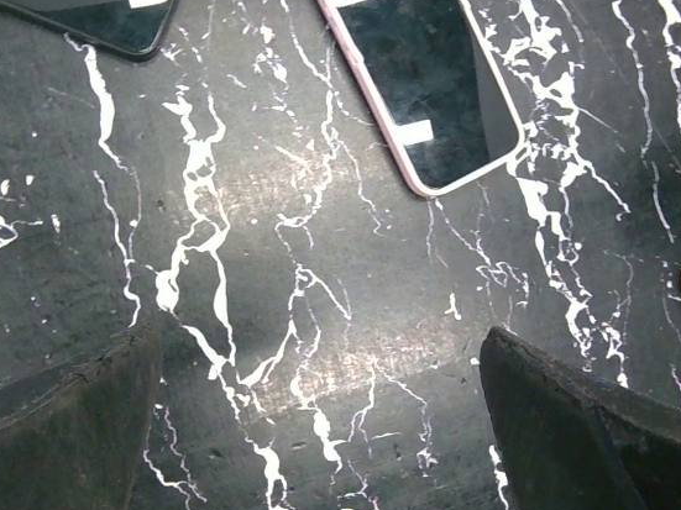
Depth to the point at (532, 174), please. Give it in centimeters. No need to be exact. 33 cm
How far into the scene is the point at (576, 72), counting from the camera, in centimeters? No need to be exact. 34 cm
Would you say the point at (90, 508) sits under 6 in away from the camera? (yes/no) Yes
